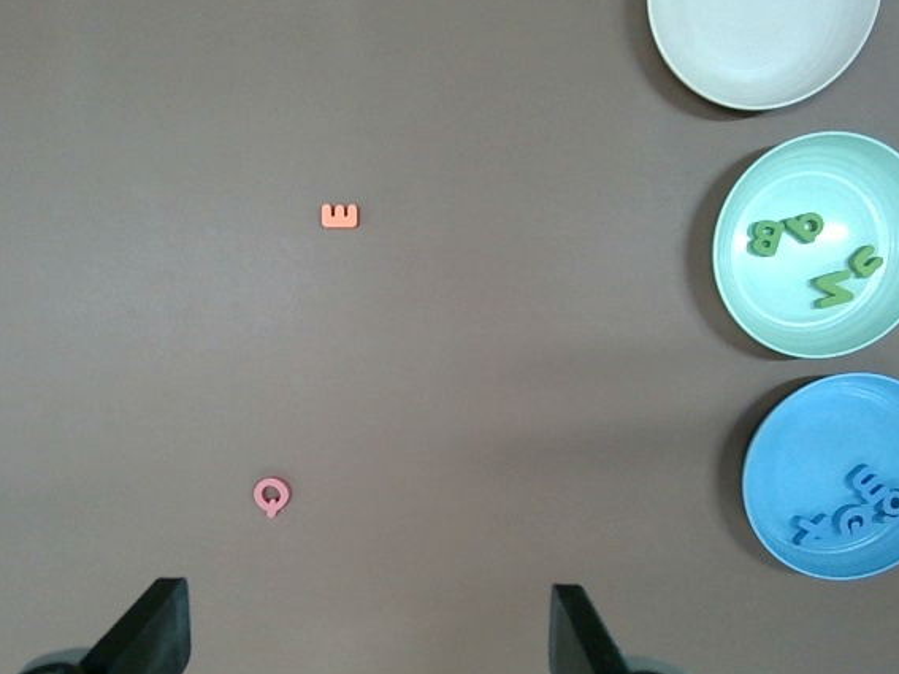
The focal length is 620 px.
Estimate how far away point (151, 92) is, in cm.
55.1
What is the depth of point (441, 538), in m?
0.600
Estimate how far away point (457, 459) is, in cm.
59.1
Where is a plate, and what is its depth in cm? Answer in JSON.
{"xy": [755, 49], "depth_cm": 54.2}
